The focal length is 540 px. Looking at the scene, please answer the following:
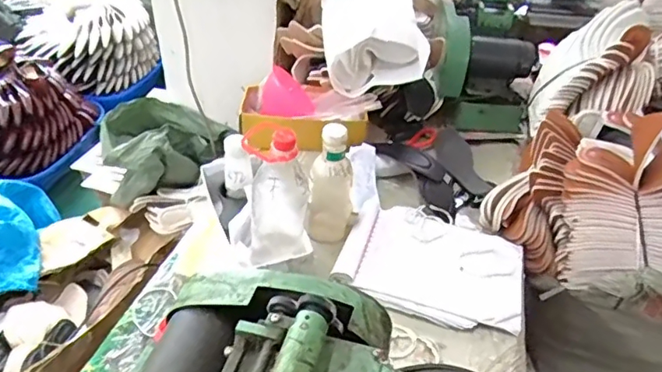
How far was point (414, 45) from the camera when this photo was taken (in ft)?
3.508

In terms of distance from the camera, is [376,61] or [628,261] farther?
[376,61]

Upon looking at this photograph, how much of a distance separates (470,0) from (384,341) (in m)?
0.950

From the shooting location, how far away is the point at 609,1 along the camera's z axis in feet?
4.097

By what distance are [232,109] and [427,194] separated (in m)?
0.607

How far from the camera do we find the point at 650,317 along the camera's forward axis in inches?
34.41

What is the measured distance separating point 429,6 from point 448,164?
103.9 centimetres

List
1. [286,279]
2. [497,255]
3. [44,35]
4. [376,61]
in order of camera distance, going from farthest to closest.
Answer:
1. [44,35]
2. [376,61]
3. [497,255]
4. [286,279]

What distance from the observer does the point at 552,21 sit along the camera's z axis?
1.260m

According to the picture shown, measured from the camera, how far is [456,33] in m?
1.200

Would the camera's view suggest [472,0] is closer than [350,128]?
No

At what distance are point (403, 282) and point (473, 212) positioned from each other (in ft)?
0.814

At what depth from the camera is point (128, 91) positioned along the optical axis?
92.58 inches

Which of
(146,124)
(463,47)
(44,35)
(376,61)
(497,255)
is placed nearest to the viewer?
(497,255)

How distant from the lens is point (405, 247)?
3.119 feet

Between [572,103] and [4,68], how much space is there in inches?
72.83

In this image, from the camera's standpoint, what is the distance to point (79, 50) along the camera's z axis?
218.4 cm

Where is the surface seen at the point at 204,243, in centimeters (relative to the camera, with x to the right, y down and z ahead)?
(-21.8, 9.9, 93.0)

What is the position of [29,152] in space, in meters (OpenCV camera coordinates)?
(-1.033, -0.114, 1.849)

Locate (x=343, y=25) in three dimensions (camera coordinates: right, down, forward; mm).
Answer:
(26, -329, 1103)

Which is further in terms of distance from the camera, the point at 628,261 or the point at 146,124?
the point at 146,124

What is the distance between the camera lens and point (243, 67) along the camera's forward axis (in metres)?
1.328

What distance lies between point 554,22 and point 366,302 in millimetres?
973
